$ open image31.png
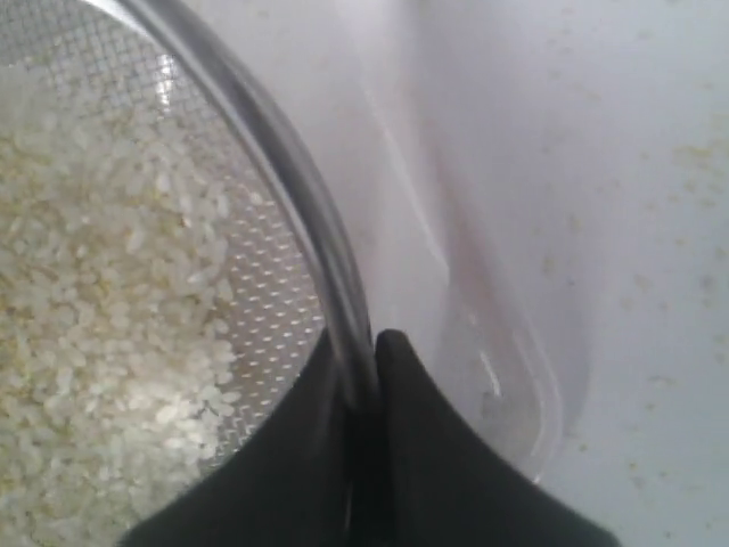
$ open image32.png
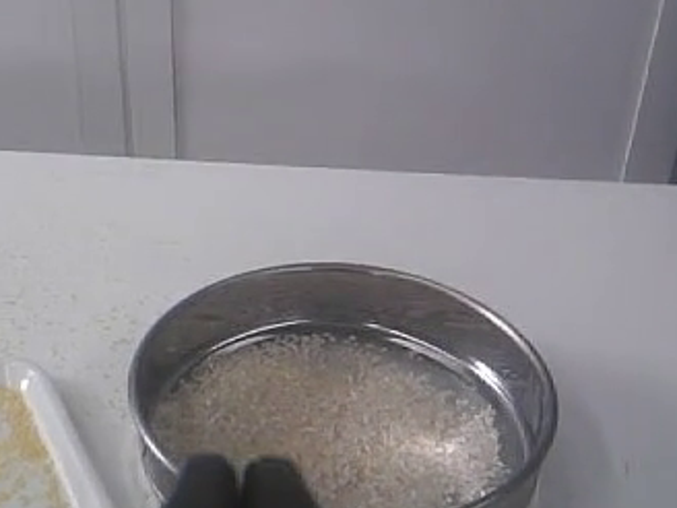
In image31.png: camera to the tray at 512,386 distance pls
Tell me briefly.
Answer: Maybe 0.162 m.
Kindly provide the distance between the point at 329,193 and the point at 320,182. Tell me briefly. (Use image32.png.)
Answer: That's roughly 0.019 m.
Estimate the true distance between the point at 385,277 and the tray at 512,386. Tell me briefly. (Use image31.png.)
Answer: 0.048 m or so.
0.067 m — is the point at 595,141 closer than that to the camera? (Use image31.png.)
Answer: No
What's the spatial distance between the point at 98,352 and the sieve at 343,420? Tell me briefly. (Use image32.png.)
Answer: It comes to 0.151 m.
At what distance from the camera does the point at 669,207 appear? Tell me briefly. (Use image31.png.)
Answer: Depth: 0.149 m.
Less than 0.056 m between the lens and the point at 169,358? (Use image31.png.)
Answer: No
